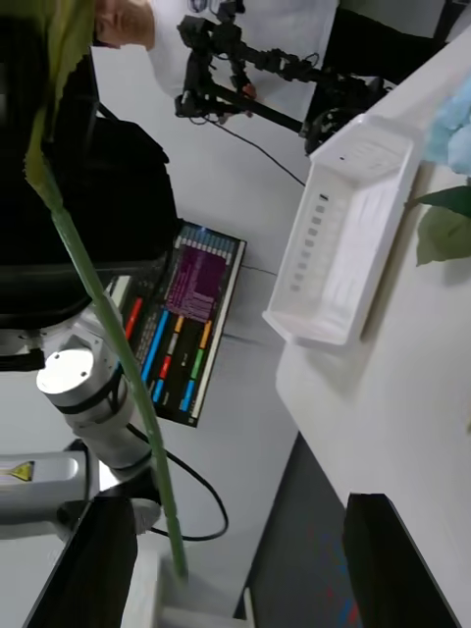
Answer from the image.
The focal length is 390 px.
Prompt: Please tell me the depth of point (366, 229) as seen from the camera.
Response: Approximately 0.71 m.

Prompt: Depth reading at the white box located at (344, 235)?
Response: I'd say 0.80 m.

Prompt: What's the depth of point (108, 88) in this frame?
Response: It's roughly 2.19 m from the lens.

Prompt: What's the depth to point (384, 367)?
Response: It's roughly 0.54 m from the lens.

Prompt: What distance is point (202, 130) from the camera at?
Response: Approximately 2.25 m.

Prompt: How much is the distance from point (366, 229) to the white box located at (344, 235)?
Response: Straight line: 0.09 m.

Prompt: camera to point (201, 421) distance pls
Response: About 2.43 m from the camera.

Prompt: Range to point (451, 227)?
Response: Maybe 0.47 m.

